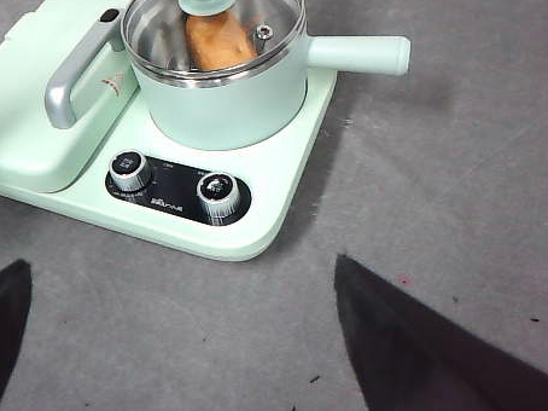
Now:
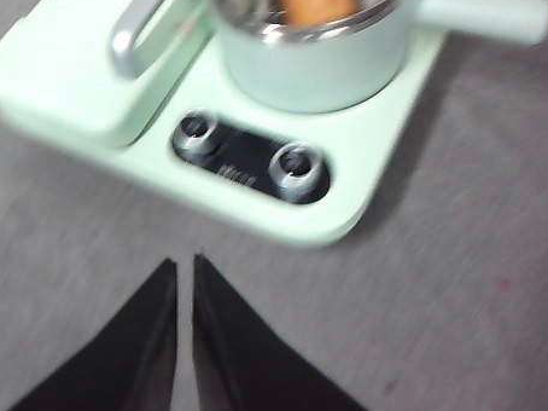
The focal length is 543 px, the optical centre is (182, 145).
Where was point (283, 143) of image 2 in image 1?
[204, 173]
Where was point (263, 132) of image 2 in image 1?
[187, 165]
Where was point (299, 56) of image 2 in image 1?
[212, 95]
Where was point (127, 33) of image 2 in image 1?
[60, 87]
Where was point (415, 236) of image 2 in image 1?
[326, 249]
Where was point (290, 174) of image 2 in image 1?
[213, 199]
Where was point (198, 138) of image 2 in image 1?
[129, 175]
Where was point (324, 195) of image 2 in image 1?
[245, 213]
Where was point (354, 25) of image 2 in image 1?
[254, 69]
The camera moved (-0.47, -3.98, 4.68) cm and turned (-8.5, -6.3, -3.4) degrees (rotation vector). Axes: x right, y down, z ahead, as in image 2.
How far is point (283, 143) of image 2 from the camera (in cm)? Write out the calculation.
In image 1: (204, 173)
Lens distortion: small
Corrected for the turn = (204, 173) rotated by (8.5, 6.3, 3.4) degrees = (265, 95)
Parallax in y = 95 - 143 = -48 px
Pixels from centre = 95 - 145 = -50 px
Depth = (focal length · move down - pixels from centre · move ahead) / parallax = (543 · (-3.98) - (-50) · 4.68) / (-48) = (-2161.14 - (-234)) / (-48) = -1927.14 / (-48) = 40.1 cm
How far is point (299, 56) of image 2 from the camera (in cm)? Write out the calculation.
In image 1: (212, 95)
Lens distortion: small
Corrected for the turn = (212, 95) rotated by (8.5, 6.3, 3.4) degrees = (280, 15)
Parallax in y = 15 - 56 = -41 px
Pixels from centre = 15 - 145 = -130 px
Depth = (focal length · move down - pixels from centre · move ahead) / parallax = (543 · (-3.98) - (-130) · 4.68) / (-41) = (-2161.14 - (-608.4)) / (-41) = -1552.74 / (-41) = 37.9 cm
